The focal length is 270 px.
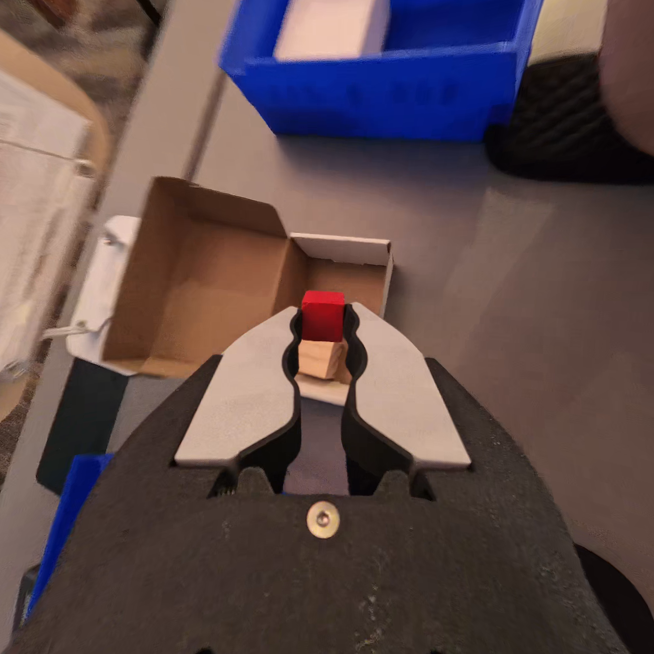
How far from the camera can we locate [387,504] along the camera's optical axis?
52mm

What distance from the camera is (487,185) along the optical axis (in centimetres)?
29.0

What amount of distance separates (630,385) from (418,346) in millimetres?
173

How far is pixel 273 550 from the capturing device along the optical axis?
45 mm

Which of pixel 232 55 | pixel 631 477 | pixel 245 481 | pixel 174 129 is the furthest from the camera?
pixel 174 129

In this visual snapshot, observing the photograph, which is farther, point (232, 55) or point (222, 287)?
point (232, 55)

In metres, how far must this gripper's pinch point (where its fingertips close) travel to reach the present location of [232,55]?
0.341

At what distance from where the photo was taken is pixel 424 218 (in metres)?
0.303

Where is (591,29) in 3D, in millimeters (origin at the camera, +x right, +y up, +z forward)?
(273, 307, 283)

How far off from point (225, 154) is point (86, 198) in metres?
0.206

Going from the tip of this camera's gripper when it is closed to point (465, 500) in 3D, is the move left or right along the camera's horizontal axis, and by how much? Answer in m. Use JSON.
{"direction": "right", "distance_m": 0.029}

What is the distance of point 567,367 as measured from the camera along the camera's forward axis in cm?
24.7

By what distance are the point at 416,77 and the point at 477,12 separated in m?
0.191

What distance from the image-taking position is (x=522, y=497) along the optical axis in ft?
0.187

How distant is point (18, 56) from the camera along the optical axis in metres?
0.229

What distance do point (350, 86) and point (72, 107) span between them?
0.262 metres

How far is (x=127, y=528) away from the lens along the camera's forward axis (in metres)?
0.051

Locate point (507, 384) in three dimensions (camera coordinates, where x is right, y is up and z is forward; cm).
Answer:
(17.0, -5.4, 25.8)

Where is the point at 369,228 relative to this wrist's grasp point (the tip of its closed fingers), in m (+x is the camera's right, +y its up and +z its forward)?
(0.051, 0.106, 0.175)

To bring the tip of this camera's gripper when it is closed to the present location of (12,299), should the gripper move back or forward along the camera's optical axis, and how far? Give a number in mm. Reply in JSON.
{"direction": "forward", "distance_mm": 97}

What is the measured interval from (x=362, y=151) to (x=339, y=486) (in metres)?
0.387

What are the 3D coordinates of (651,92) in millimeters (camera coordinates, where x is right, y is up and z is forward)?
(229, 165, 194)

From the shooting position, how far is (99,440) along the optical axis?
1.253 feet

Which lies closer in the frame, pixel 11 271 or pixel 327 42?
pixel 11 271

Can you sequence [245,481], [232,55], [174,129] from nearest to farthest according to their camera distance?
[245,481]
[232,55]
[174,129]

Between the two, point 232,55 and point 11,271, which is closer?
point 11,271

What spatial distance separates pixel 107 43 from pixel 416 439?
9.364 ft
